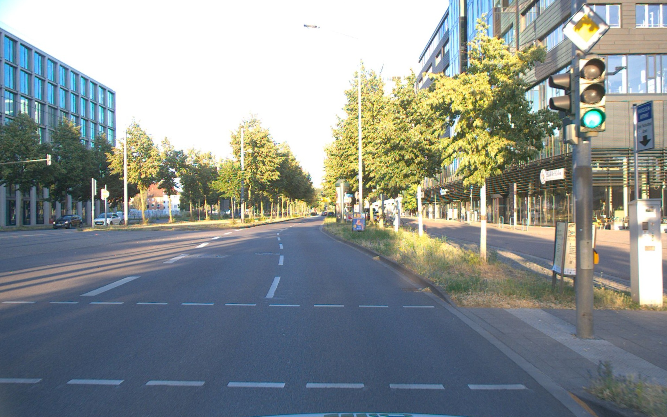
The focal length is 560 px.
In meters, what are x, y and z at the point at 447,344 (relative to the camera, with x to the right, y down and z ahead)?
(1.24, 1.51, 6.38)

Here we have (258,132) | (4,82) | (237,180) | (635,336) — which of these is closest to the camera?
(635,336)

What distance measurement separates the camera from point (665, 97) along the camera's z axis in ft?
120

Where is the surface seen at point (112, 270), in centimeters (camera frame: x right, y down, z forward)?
(-554, 152, 1372)

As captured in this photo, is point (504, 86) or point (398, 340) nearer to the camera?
point (398, 340)

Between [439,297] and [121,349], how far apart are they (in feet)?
18.3

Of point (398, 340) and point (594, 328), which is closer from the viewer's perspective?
point (398, 340)

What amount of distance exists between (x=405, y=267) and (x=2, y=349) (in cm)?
910

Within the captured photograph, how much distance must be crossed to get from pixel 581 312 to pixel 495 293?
1.47 meters

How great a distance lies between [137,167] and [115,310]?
51.5m

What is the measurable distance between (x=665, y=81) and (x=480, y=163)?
41.7 metres

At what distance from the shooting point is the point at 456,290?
31.6 feet

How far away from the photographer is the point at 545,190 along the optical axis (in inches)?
1750

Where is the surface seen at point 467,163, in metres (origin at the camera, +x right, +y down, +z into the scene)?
(2.58, -0.80, 11.22)

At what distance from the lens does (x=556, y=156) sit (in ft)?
134

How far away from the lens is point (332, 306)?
880 centimetres

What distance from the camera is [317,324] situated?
7.42 metres

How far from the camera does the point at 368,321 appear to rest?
7.65 metres

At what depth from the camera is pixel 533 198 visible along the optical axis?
1807 inches

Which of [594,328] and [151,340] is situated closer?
[151,340]

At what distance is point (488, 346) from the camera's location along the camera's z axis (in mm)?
6382

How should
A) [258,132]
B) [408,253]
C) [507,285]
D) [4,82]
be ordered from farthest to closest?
[4,82] > [258,132] > [408,253] > [507,285]

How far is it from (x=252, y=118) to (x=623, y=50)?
183ft
